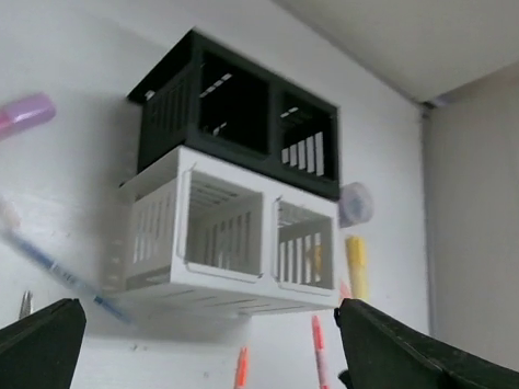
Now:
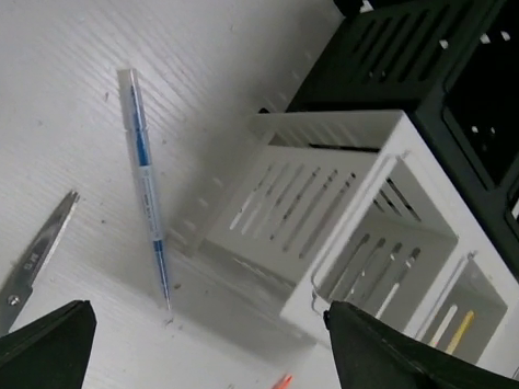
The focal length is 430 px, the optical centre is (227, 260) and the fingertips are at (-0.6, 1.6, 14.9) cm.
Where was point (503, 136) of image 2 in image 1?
[258, 126]
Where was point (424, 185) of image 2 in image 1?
[218, 175]
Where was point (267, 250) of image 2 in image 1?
[156, 258]
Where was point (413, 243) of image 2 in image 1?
[244, 210]
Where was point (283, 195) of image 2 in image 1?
[151, 224]
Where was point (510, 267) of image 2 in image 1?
[315, 194]
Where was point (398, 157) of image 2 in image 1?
[190, 169]
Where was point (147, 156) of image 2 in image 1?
[48, 258]
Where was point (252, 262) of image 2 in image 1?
[153, 271]
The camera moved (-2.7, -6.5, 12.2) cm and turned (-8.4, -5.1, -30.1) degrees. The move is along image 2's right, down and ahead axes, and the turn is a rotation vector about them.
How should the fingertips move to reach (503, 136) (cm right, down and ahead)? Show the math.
In image 1: (258, 126)
Lens distortion: small
With the camera's turn undone = (258, 126) rotated by (8.4, 5.1, 30.1) degrees = (383, 100)
Disparity in x = 383 - 503 = -120 px
Pixels from centre = 383 - 227 = 156 px
Depth = (focal length * move right - pixels from centre * move ahead) / disparity = (430 * (-2.7) - 156 * 12.2) / (-120) = (-1161 - 1903.2) / (-120) = -3064.2 / (-120) = 25.5 cm
Right of the camera ≈ 16.6 cm
Down from the camera ≈ -7.5 cm
Offset = (right, down, depth) - fingertips = (16.6, -7.5, 25.5) - (-0.6, 1.6, 14.9) = (17.2, -9.1, 10.6) cm
Between the fingers? no
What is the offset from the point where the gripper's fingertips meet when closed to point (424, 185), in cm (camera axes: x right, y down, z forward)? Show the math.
In image 1: (218, 175)
Lens distortion: small
With the camera's turn undone = (218, 175) rotated by (8.4, 5.1, 30.1) degrees = (318, 127)
Disparity in x = 318 - 424 = -106 px
Pixels from centre = 318 - 227 = 91 px
Depth = (focal length * move right - pixels from centre * move ahead) / disparity = (430 * (-2.7) - 91 * 12.2) / (-106) = (-1161 - 1110.2) / (-106) = -2271.2 / (-106) = 21.4 cm
Right of the camera = (x - centre x) * depth / focal length = (424 - 227) * 21.4 / 430 = 9.8 cm
Down from the camera = (y - centre y) * depth / focal length = (185 - 260) * 21.4 / 430 = -3.7 cm
Offset = (right, down, depth) - fingertips = (9.8, -3.7, 21.4) - (-0.6, 1.6, 14.9) = (10.4, -5.3, 6.5) cm
Between the fingers? no
